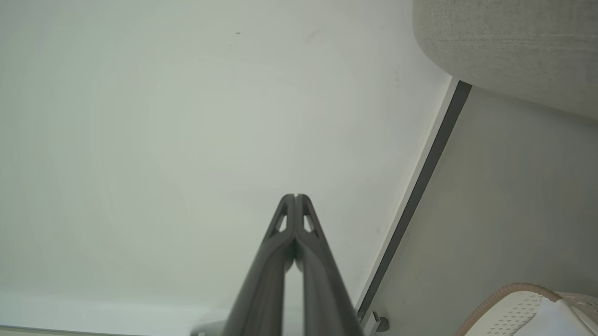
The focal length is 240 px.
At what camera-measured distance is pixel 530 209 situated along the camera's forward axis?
1.447 ft

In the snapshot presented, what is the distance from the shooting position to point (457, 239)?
0.608 m

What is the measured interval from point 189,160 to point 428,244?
2.479 ft

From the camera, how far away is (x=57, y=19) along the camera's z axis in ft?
1.582

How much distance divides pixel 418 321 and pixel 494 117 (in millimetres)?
633

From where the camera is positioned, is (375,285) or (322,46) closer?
(322,46)

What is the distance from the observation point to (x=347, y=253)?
86.9 centimetres

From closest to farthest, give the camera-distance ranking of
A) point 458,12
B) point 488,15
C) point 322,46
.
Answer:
point 488,15
point 458,12
point 322,46

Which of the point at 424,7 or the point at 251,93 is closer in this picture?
the point at 424,7

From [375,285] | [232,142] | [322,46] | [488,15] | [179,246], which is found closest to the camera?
[488,15]

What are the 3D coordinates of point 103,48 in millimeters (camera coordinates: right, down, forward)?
(-430, -263, 518)

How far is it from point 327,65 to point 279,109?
0.154 meters

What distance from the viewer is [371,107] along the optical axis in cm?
62.8

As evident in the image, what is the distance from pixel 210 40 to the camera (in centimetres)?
53.3

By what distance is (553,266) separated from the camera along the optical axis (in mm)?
383

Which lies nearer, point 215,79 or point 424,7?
point 424,7

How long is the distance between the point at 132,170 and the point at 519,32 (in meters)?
0.802

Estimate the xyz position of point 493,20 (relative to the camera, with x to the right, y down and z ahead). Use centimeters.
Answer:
(16.5, -12.6, 20.2)

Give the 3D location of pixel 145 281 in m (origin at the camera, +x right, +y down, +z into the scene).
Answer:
(-0.590, 0.435, 0.854)

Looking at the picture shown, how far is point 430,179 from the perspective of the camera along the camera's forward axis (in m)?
0.739

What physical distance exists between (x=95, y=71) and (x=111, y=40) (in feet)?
0.275

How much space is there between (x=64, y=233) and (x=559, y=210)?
127.6 cm

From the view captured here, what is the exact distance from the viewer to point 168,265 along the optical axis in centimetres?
82.7
